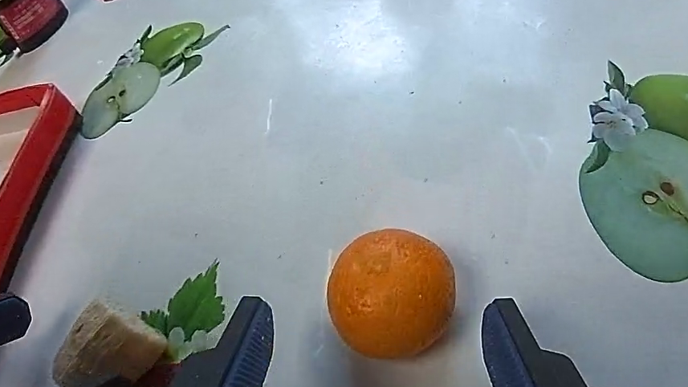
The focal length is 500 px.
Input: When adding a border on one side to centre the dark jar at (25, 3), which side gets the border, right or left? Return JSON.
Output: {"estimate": "left"}
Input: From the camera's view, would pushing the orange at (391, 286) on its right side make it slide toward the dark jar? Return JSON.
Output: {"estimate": "yes"}
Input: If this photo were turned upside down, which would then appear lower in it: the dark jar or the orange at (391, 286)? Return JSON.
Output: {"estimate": "the dark jar"}
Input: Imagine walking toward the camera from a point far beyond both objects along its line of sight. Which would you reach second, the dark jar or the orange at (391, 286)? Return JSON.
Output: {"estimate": "the orange"}
